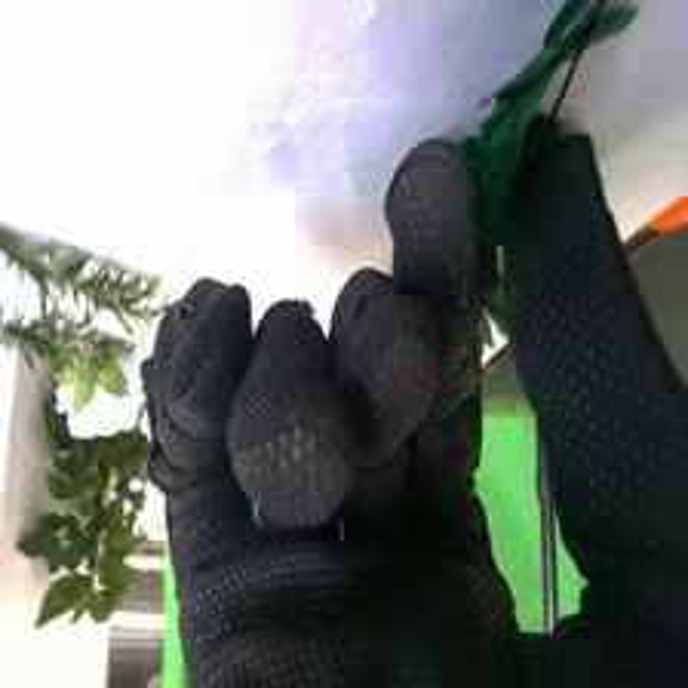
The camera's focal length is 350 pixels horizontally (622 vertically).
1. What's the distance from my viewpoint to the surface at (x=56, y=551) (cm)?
246.2
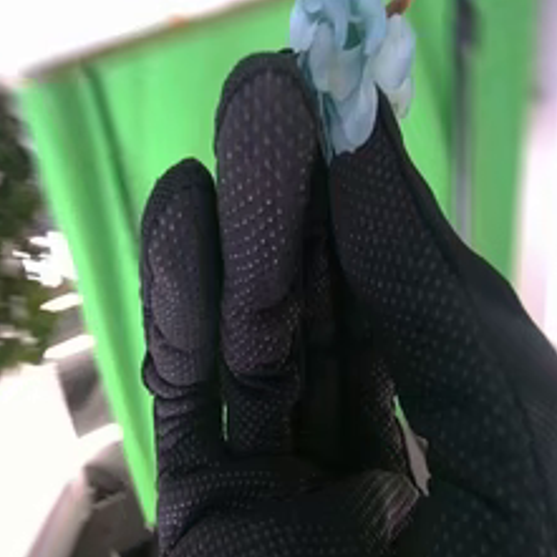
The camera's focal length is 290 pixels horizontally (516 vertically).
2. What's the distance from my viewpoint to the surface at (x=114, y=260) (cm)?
113.2
